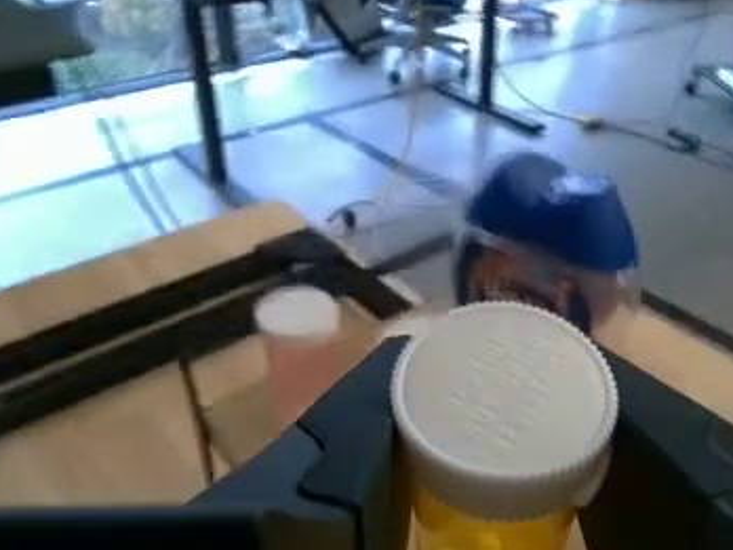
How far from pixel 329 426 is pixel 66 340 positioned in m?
0.507

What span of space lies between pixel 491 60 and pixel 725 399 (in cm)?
306.3

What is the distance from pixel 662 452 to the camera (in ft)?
0.216

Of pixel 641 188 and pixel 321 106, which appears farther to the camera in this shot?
pixel 321 106

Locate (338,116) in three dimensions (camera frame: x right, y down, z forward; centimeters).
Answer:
(-12.5, -74.2, 319.0)

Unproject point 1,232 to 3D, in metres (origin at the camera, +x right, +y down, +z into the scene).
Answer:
(-1.233, -0.146, 2.418)

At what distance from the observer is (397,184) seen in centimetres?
261.0

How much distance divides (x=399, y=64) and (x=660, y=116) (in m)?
1.392

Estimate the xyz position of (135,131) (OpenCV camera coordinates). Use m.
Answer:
(-1.018, -0.642, 3.108)

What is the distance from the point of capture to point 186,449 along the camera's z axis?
459 mm

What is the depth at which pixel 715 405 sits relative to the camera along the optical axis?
0.870 ft

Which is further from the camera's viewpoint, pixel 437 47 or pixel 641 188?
pixel 437 47

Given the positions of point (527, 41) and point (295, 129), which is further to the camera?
point (527, 41)

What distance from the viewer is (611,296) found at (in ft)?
0.769

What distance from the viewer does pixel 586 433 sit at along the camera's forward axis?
0.075 metres

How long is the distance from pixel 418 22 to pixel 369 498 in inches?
141.69

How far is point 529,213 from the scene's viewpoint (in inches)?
9.29

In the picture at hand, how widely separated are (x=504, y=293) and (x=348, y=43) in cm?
352.0

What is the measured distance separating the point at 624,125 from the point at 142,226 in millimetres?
2099

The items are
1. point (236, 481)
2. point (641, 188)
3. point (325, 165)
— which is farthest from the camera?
point (325, 165)

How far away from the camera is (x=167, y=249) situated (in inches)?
26.04

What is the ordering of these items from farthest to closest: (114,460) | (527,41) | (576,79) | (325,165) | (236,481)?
(527,41)
(576,79)
(325,165)
(114,460)
(236,481)

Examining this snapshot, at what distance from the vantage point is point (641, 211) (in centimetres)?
236.6
